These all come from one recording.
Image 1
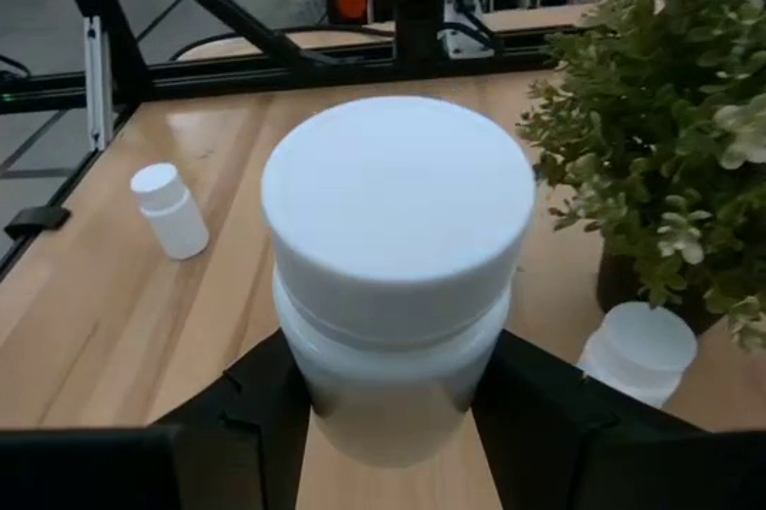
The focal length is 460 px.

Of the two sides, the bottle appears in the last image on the left.
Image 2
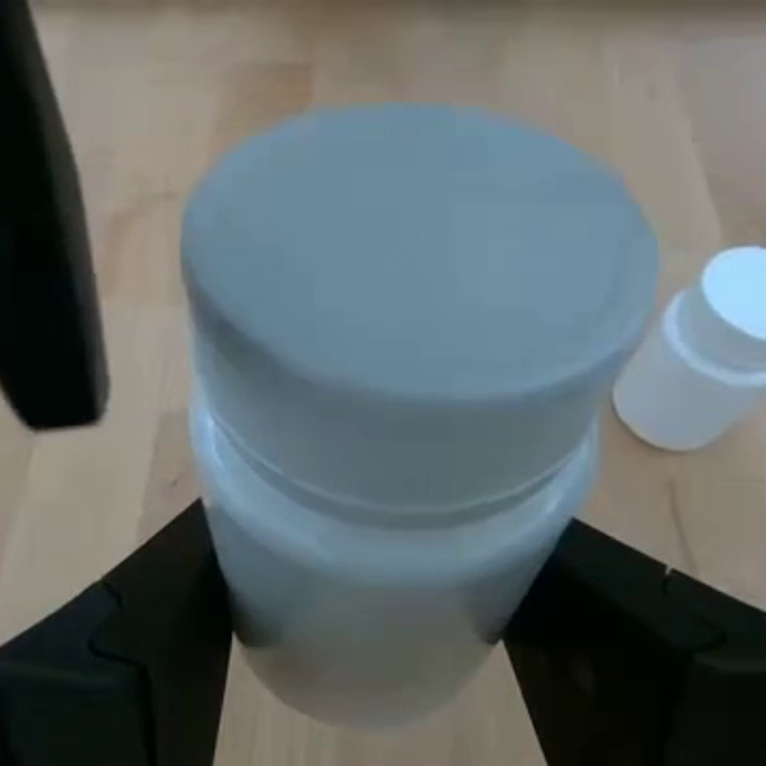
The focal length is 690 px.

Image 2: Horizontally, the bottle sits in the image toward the right.
